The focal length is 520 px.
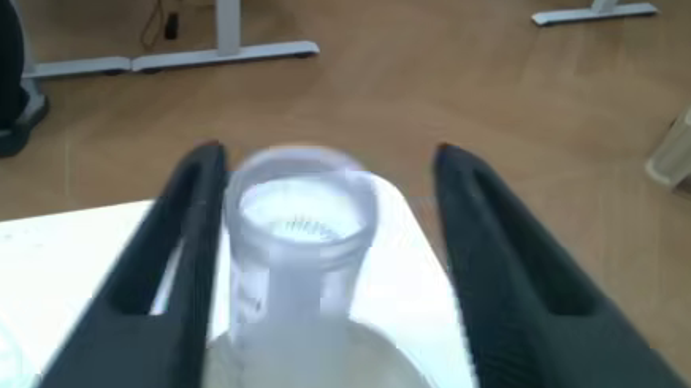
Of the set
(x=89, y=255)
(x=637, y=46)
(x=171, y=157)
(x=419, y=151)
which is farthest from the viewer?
(x=637, y=46)

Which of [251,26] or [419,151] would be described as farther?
[251,26]

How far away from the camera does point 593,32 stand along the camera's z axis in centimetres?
202.8

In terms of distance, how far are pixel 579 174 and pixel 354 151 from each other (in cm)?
61.5

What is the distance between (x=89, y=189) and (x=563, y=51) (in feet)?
5.37

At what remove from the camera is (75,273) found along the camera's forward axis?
0.25m

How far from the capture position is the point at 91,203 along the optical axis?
1148 mm

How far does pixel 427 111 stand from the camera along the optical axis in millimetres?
1560

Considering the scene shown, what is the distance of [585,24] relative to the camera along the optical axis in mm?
2061

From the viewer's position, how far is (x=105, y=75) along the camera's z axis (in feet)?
4.81

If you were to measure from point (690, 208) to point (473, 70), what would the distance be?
72.3 cm

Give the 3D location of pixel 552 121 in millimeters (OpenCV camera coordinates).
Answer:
(616, -220, 1612)

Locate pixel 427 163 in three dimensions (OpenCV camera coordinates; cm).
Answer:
(21.3, -8.1, 140.5)

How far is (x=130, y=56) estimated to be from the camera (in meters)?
1.55

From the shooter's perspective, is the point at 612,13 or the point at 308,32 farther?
the point at 612,13

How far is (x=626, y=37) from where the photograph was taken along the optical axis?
79.96 inches

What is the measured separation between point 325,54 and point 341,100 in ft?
0.80
